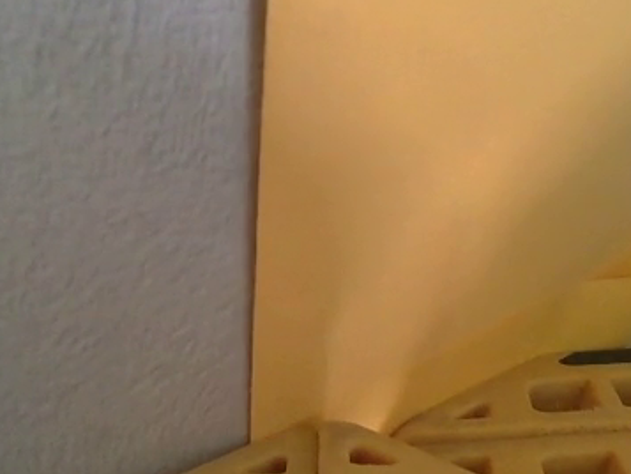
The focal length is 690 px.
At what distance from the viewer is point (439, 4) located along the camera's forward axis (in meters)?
0.069

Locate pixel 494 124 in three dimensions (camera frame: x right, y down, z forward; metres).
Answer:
(0.022, -0.014, 0.084)

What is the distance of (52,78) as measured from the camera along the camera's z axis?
52 millimetres

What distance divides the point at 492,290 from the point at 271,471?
4.2cm

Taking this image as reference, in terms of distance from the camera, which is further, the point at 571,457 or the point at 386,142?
the point at 571,457

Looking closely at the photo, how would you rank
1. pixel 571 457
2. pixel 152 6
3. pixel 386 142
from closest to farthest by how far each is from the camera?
pixel 152 6 < pixel 386 142 < pixel 571 457

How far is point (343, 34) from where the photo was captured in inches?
2.53

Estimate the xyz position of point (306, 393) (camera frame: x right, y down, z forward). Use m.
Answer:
(-0.001, 0.020, 0.088)

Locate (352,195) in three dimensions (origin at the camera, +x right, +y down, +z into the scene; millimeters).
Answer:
(4, -5, 75)

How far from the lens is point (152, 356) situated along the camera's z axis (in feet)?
0.234

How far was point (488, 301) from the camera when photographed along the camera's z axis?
0.103m

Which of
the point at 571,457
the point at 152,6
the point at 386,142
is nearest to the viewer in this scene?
the point at 152,6

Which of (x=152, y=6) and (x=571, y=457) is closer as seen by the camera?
(x=152, y=6)

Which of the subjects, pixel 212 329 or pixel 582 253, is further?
pixel 582 253

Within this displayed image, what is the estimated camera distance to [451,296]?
9.7 cm

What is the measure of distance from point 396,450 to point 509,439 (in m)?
0.026

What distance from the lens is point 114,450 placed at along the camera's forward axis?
2.93 inches

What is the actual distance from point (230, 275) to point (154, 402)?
1.6cm

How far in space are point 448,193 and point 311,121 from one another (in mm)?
25

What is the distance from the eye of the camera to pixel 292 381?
0.085m

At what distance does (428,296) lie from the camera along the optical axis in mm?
93

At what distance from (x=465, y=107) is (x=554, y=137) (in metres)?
0.020
